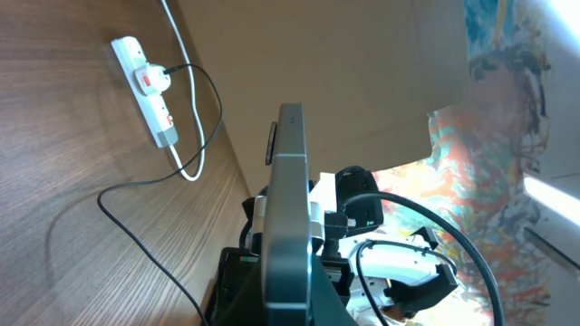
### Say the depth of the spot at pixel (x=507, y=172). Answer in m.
about 2.52 metres

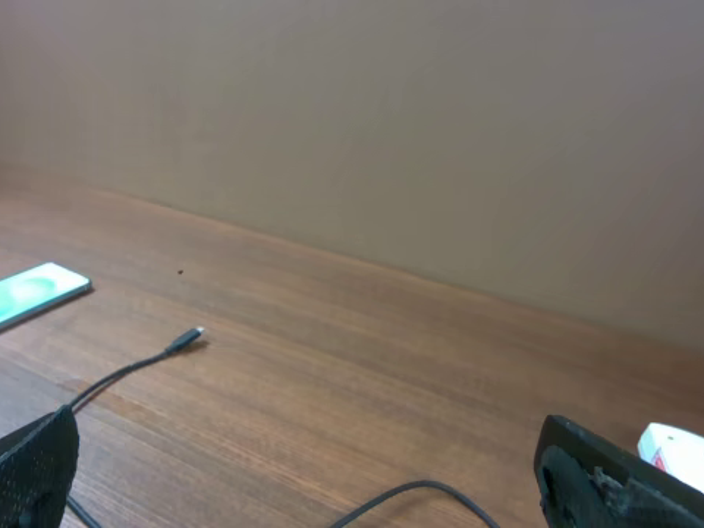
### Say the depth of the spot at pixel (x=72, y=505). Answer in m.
about 0.26 metres

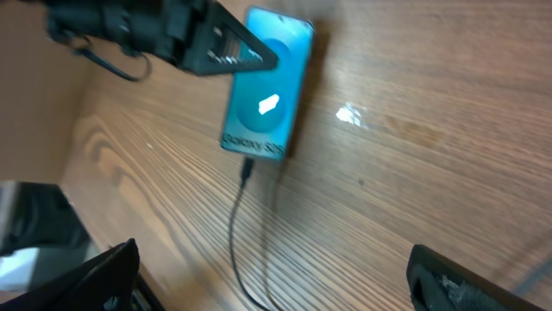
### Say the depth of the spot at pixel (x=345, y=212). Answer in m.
about 0.26 metres

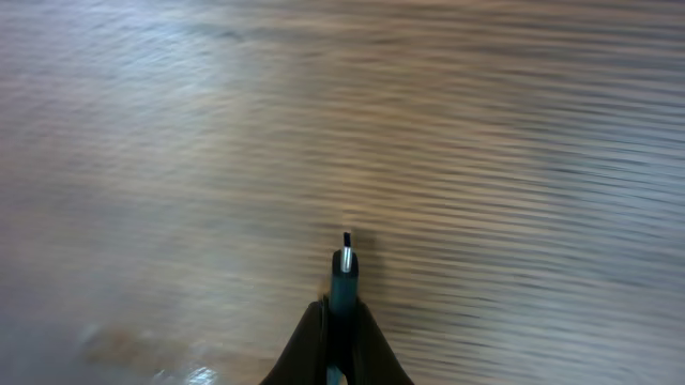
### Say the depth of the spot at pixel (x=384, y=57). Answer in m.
about 0.07 metres

